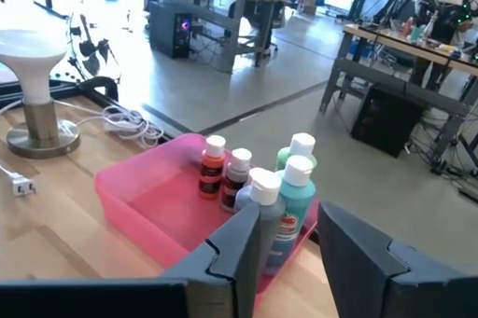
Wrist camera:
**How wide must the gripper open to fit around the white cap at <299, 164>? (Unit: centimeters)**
roughly 2.7 cm

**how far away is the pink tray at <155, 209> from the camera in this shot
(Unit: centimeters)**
roughly 43.7 cm

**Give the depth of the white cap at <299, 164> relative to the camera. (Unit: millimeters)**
roughly 313 mm

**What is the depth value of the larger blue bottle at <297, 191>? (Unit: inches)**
roughly 12.5 in

